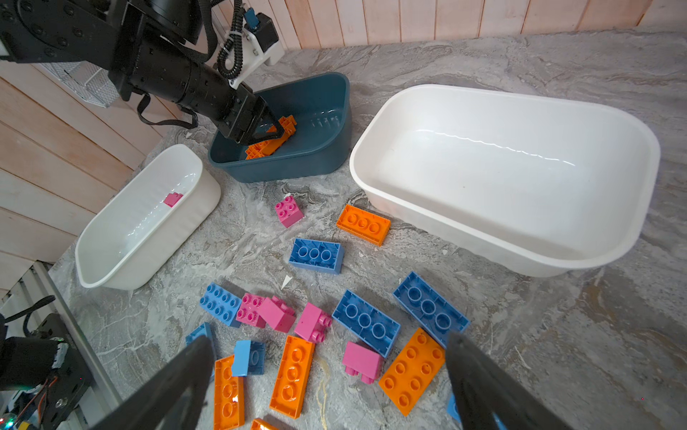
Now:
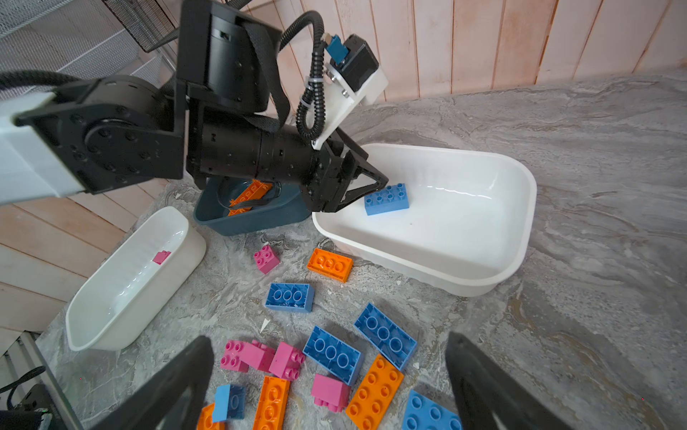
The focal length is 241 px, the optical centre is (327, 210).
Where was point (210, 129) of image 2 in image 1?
moved
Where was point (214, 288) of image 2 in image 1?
[230, 238]
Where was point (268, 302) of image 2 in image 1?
[292, 258]
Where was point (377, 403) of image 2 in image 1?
[417, 380]
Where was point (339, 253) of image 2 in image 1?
[374, 212]
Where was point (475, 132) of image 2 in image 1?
[554, 81]
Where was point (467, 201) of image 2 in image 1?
[538, 166]
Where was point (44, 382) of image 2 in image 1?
[59, 312]
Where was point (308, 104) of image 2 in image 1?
moved
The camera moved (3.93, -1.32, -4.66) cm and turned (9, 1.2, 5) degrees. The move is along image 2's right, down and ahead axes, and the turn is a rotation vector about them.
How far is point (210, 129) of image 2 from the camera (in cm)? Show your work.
In image 1: it moved, so can't triangulate
Estimated depth ≈ 19.3 cm
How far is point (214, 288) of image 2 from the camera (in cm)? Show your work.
In image 1: (230, 238)
Lens distortion: small
Corrected for the turn = (230, 238) rotated by (-9, -1.2, -5) degrees = (225, 287)
Disparity in x = 225 - 214 = 11 px
Pixels from centre = 225 - 327 = -102 px
Depth = (focal length * move right - pixels from centre * move ahead) / disparity = (241 * 3.93 - (-102) * (-4.66)) / 11 = (947.13 - 475.32) / 11 = 471.81 / 11 = 42.9 cm
